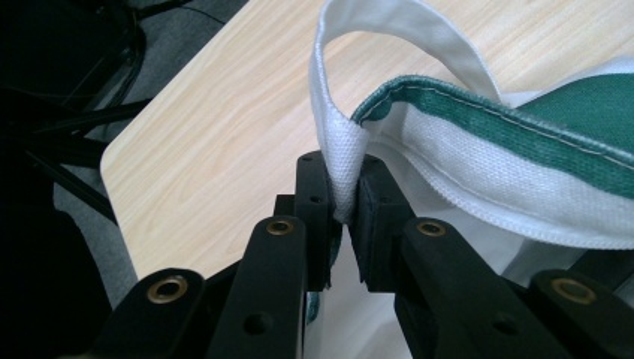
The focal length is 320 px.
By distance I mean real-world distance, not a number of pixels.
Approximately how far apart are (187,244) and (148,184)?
0.254ft

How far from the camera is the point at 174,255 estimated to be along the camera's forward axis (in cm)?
29.0

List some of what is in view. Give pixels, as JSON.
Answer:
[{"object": "white handle strap", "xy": [389, 30]}]

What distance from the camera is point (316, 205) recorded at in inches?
3.35

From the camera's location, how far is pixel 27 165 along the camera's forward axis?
103.8 cm

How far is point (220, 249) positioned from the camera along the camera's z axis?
27.1 centimetres

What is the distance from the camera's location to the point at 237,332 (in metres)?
0.049

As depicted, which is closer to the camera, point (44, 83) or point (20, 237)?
point (20, 237)

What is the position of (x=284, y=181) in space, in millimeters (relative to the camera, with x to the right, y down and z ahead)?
(-24, 2, 256)

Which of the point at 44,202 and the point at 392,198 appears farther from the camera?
the point at 44,202

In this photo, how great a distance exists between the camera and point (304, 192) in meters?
0.092

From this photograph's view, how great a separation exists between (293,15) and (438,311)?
0.274 metres

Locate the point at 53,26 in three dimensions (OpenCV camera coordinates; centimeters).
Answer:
(-85.7, -49.9, 105.0)

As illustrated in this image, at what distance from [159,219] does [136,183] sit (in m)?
0.049

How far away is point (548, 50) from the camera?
19.6cm

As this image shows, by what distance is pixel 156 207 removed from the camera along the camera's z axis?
306 millimetres

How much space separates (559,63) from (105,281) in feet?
4.483
